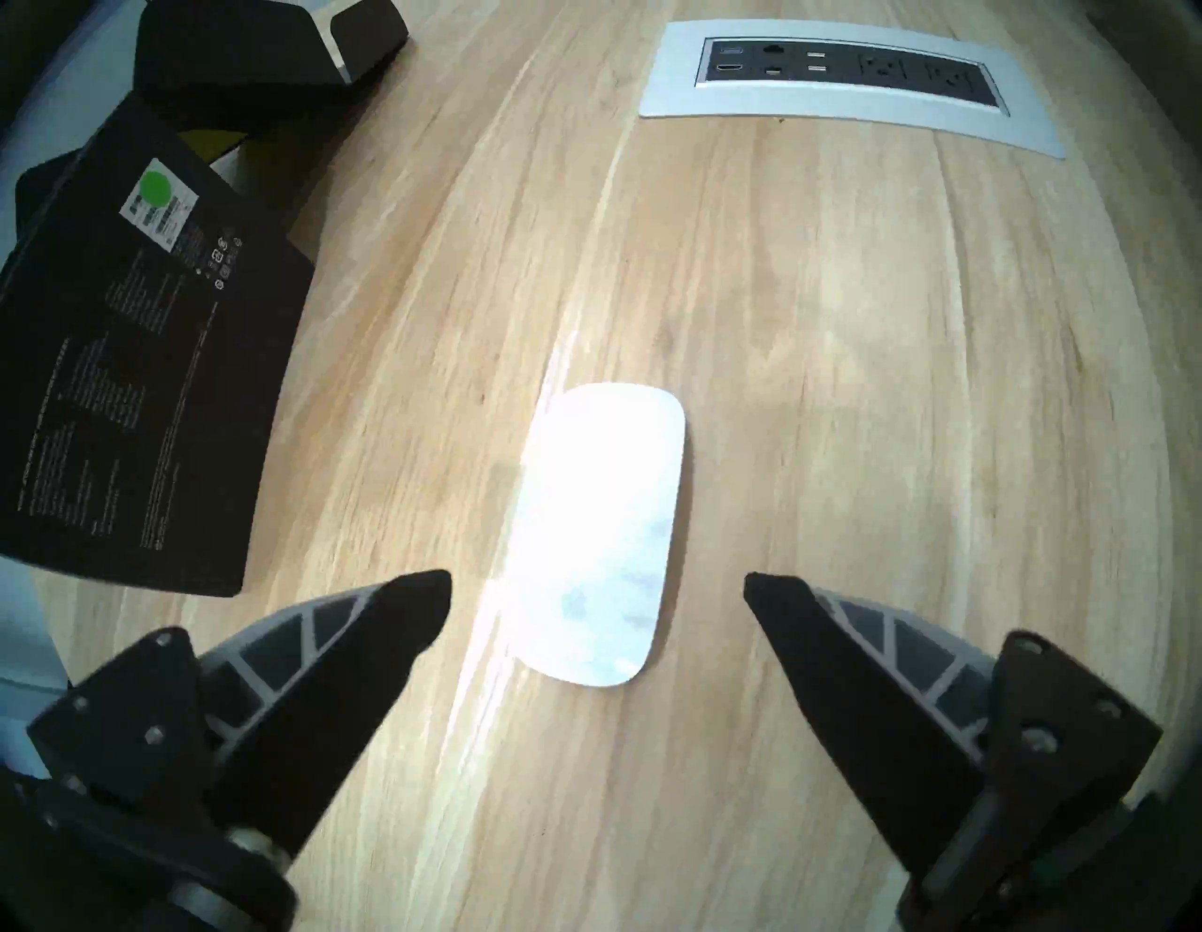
Quick question, how long is the smooth white oval mouse @ (586, 561)? Roughly is fine.
4 inches.

